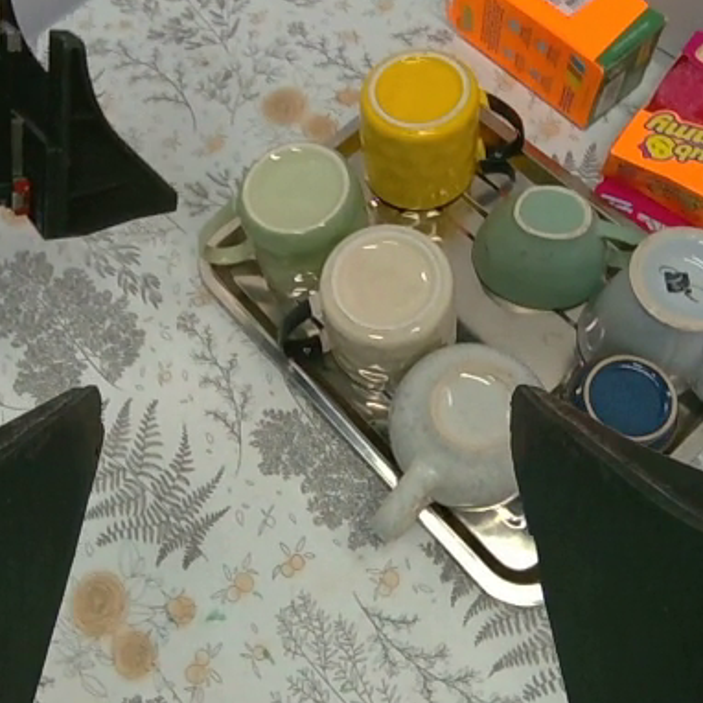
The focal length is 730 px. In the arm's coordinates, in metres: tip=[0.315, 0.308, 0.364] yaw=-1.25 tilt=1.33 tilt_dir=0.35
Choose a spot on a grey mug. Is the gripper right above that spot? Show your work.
Grey mug: pixel (678, 291)
Going straight down, the gripper lands at: (383, 575)
Error right in the image ≈ 0.179 m
Error up in the image ≈ 0.142 m
Image right, in the arm's axes = (cos(yaw), sin(yaw)) = (cos(-1.25), sin(-1.25)) = (0.315, -0.949)
Image up, in the arm's axes = (-sin(yaw), cos(yaw)) = (0.949, 0.315)
Move = error right · image right + error up · image up = 0.179 · (0.315, -0.949) + 0.142 · (0.949, 0.315) = (0.191, -0.125) m
Goal = tip + move = (0.315, 0.308) + (0.191, -0.125) = (0.506, 0.183) m
Length of the move = √(0.191² + (-0.125)²) = 0.228 m
Lined up (within 0.02 m)? 0.228 ≥ 0.02, so no
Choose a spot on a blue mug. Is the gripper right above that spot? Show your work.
Blue mug: pixel (637, 396)
Going straight down, the gripper lands at: (383, 575)
Error right in the image ≈ 0.148 m
Error up in the image ≈ 0.084 m
Image right, in the arm's axes = (cos(yaw), sin(yaw)) = (cos(-1.25), sin(-1.25)) = (0.315, -0.949)
Image up, in the arm's axes = (-sin(yaw), cos(yaw)) = (0.949, 0.315)
Move = error right · image right + error up · image up = 0.148 · (0.315, -0.949) + 0.084 · (0.949, 0.315) = (0.126, -0.114) m
Goal = tip + move = (0.315, 0.308) + (0.126, -0.114) = (0.441, 0.194) m
Length of the move = √(0.126² + (-0.114)²) = 0.170 m
Lined up (within 0.02 m)? 0.170 ≥ 0.02, so no
